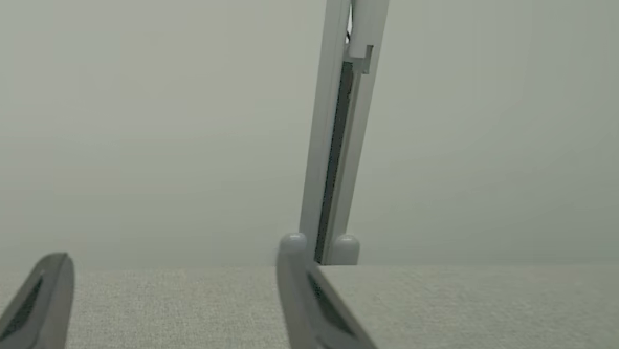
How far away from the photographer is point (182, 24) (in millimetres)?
631

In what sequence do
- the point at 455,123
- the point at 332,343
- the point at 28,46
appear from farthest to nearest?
1. the point at 455,123
2. the point at 28,46
3. the point at 332,343

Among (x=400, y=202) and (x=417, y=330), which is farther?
(x=400, y=202)

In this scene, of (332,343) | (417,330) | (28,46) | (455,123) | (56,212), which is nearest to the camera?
(332,343)

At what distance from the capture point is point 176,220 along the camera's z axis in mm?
720

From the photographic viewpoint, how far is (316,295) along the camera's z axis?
0.308 ft

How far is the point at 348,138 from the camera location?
0.737 m

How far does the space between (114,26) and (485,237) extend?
608 millimetres

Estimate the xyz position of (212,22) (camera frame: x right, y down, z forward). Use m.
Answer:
(-0.119, -0.186, 0.640)

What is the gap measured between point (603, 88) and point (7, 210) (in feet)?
2.694

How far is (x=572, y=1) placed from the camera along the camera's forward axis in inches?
28.63

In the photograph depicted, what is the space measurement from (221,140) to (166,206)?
124 millimetres

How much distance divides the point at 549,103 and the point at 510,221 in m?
0.176

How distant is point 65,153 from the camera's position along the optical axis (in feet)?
2.114

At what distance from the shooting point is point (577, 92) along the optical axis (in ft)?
2.543

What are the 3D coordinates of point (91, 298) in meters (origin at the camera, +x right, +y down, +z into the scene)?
(-0.160, 0.092, 0.354)

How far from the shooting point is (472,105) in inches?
29.58

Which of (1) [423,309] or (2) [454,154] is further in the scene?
(2) [454,154]

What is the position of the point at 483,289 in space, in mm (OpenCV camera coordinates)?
(134, 92, 435)

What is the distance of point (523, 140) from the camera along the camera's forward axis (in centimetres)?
78.6

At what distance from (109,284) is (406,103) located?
0.481 metres

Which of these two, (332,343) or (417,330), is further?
(417,330)

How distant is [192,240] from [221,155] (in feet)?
0.451
